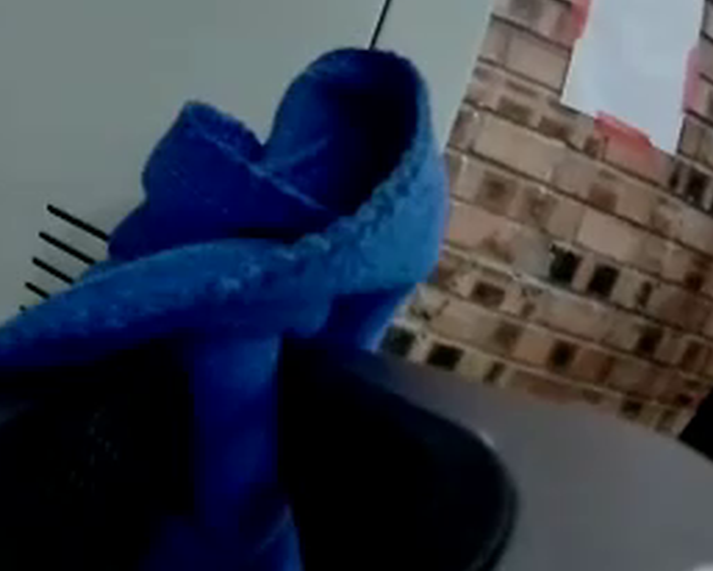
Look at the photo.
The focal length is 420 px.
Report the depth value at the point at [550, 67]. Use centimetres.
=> 52.2
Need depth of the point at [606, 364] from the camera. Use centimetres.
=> 68.7
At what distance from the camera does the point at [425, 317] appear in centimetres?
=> 62.8
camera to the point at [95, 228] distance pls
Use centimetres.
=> 12.1
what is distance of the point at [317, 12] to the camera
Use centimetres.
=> 10.4
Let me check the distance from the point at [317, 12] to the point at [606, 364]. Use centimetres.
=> 74.2
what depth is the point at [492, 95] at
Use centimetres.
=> 52.8
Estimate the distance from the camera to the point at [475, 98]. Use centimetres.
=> 52.7
